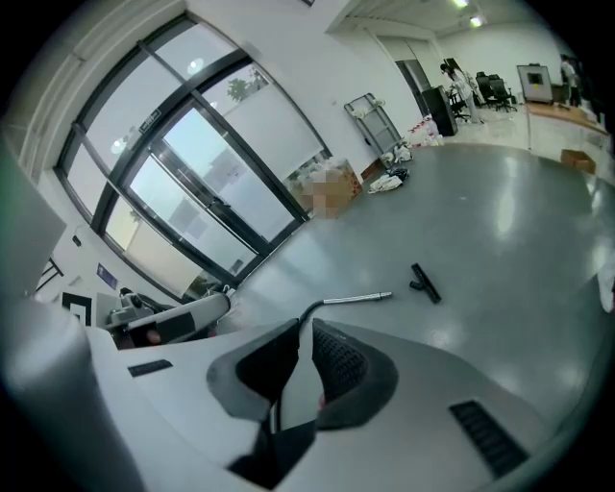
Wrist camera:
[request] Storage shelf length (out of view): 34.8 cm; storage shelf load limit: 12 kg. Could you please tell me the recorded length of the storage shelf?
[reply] The storage shelf's recorded length is 34.8 cm.
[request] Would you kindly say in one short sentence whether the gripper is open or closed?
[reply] The gripper is slightly open.
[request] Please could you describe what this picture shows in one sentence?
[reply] A fisheye view from a gripper shows a large room with a shiny grey-green floor, tall dark-framed glass doors on the left, a metal tube and a black T-shaped piece on the floor, and people near office chairs in the background.
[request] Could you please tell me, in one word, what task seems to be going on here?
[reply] Vacuuming
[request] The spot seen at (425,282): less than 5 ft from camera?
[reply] yes
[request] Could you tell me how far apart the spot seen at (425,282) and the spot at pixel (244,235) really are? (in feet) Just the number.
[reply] 6.7
